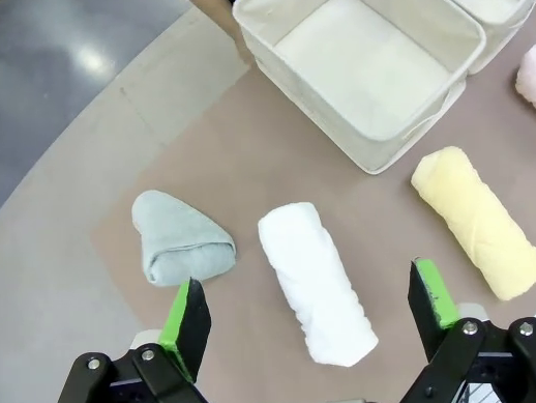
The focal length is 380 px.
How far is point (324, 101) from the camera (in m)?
0.419
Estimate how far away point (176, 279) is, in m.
0.387
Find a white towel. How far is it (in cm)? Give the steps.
Pixel: (301, 251)
Edges: (287, 299), (345, 272)
Apparent size = √((345 − 287)² + (299 − 272)²) = 64 px
True size ≈ 7.9 cm
Distance from the camera = focal length × true size / apparent size = 380 × 7.9 / 64 = 46.9 cm
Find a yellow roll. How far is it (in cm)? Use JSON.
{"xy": [446, 180], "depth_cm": 43.1}
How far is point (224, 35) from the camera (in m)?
1.681
